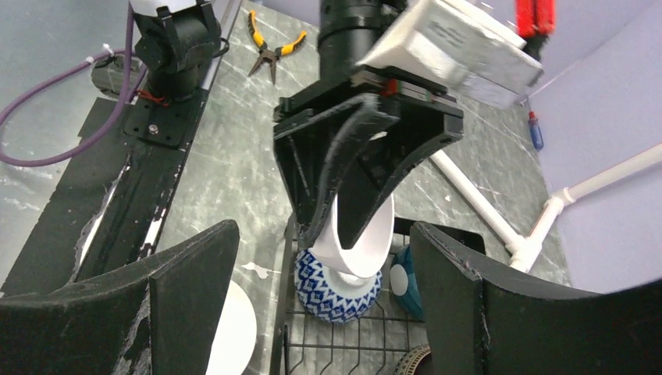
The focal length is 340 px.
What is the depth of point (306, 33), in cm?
66.5
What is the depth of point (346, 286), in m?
0.387
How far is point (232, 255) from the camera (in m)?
0.141
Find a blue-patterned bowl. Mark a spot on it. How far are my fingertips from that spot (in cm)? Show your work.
Where the fingertips would meet: at (324, 228), depth ≈ 14.9 cm
Blue-patterned bowl: at (336, 294), depth ≈ 38.6 cm
Ahead = object depth - fingertip depth = 38.6 - 14.9 = 23.7 cm
Right of the fingertips ≈ 0.5 cm
Down from the fingertips ≈ 10.5 cm
Total distance = √(ahead² + right² + down²) = √(23.7² + 0.5² + 10.5²) = 25.9 cm
